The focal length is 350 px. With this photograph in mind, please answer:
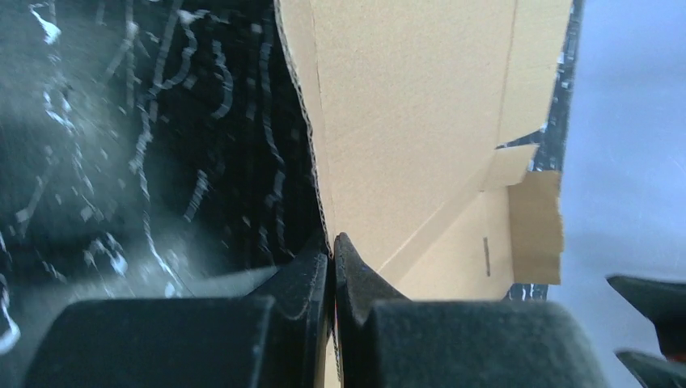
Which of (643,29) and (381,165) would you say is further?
(643,29)

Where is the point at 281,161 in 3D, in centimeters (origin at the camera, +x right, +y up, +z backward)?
(-3.5, 2.3, -22.2)

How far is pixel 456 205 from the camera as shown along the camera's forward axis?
0.359 meters

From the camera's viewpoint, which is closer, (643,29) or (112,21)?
(112,21)

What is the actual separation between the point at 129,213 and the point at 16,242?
4.2cm

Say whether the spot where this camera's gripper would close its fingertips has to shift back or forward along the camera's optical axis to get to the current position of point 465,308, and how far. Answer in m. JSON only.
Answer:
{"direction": "back", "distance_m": 0.116}

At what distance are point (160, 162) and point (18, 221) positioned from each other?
0.198 ft

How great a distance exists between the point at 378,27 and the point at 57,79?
161 millimetres

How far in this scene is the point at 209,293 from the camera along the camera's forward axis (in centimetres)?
20.1

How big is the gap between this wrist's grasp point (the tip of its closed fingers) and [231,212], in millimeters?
80

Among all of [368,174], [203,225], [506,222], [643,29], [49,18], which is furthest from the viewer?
[643,29]

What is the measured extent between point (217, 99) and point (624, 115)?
65.8 cm

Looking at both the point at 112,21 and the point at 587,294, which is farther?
the point at 587,294

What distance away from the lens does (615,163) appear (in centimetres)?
57.4

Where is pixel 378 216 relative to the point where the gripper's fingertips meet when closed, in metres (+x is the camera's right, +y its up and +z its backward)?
(0.033, 0.004, -0.104)

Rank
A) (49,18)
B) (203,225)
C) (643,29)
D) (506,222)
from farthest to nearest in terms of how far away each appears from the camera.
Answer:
(643,29) > (506,222) > (203,225) > (49,18)

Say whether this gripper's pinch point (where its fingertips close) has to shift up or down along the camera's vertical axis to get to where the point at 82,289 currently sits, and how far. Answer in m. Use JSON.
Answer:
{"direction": "down", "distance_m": 0.025}

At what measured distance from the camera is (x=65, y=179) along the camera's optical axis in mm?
150

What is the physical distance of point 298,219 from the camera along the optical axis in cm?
23.7

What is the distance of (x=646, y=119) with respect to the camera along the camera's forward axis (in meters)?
0.545

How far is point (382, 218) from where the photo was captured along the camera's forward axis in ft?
0.848

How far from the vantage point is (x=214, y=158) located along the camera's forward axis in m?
0.193

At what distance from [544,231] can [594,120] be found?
11.37 inches

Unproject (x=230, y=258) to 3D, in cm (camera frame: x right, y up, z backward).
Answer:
(-6.3, -3.6, -20.7)

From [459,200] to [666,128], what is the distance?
0.430m

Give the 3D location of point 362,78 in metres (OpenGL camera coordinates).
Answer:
(0.015, 0.069, -0.203)

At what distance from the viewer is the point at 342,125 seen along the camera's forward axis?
199 mm
